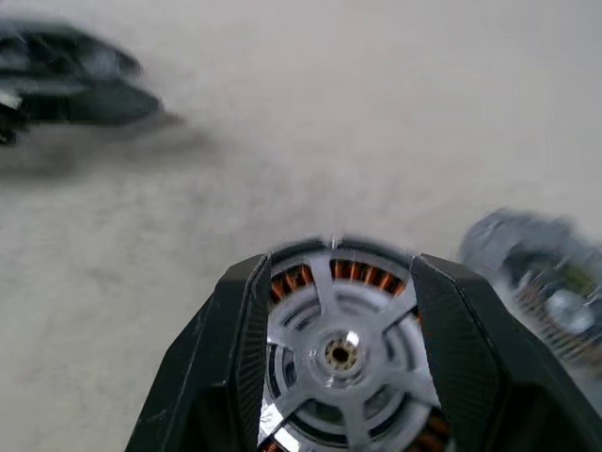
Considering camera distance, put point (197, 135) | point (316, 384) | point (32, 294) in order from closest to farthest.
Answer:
1. point (316, 384)
2. point (32, 294)
3. point (197, 135)

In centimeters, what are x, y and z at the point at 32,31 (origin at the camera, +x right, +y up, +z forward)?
(-12.4, 9.2, 17.1)

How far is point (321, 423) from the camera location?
10.6cm

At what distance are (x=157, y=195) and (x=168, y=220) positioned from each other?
0.018 m

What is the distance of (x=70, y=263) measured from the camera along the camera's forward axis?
164mm

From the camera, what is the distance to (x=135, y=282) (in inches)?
6.21

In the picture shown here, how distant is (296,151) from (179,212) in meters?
0.072

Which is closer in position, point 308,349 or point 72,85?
point 308,349

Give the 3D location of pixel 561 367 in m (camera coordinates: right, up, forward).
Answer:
(0.044, -0.023, 0.060)

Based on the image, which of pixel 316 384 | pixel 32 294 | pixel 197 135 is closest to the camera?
pixel 316 384

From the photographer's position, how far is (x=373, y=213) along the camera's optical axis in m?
0.181

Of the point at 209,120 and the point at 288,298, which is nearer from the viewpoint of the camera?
the point at 288,298

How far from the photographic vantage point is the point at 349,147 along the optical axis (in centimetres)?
20.9

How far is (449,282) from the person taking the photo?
7.8 centimetres

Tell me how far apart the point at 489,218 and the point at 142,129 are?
190 mm

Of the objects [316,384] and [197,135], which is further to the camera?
[197,135]

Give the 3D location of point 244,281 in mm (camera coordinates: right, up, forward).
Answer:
(-11, -11, 78)

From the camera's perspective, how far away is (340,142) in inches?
8.32

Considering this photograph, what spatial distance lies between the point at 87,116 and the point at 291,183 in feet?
0.362

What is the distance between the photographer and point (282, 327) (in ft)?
0.394

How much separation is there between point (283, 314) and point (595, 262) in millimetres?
117

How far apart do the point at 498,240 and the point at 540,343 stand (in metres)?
0.086

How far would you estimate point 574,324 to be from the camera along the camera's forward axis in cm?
12.3
